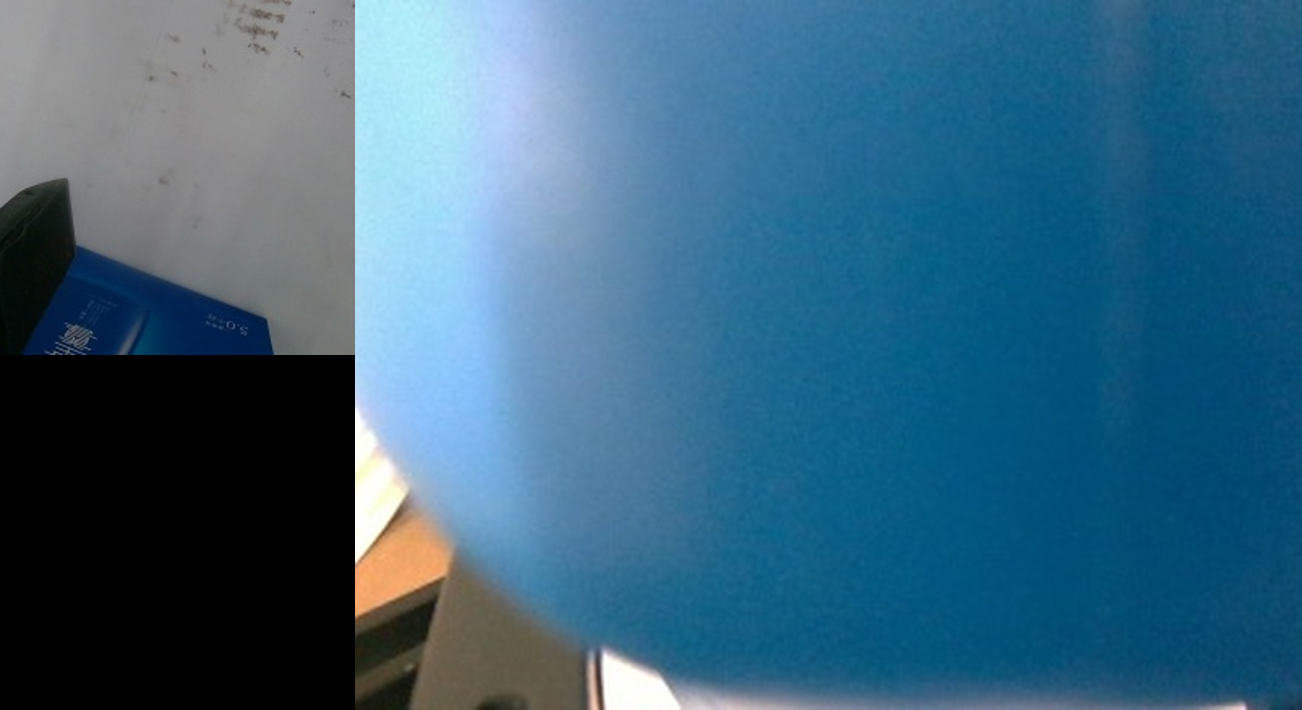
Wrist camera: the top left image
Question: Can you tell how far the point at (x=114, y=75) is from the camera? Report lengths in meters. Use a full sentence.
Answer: In this image, the depth of the point at (x=114, y=75) is roughly 0.257 m.

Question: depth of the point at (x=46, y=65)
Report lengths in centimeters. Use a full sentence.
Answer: Looking through the camera, the point at (x=46, y=65) is about 26.2 cm away.

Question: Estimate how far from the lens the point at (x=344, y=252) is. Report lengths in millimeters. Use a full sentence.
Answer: The point at (x=344, y=252) appears at a camera distance of 265 mm.

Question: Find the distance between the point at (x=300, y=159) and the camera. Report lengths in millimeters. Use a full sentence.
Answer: The point at (x=300, y=159) appears at a camera distance of 255 mm.

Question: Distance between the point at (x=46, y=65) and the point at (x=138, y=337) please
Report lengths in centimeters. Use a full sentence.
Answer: Going straight from the point at (x=46, y=65) to the point at (x=138, y=337) covers 20.0 cm.

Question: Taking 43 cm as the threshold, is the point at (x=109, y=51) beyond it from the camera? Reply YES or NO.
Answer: NO.

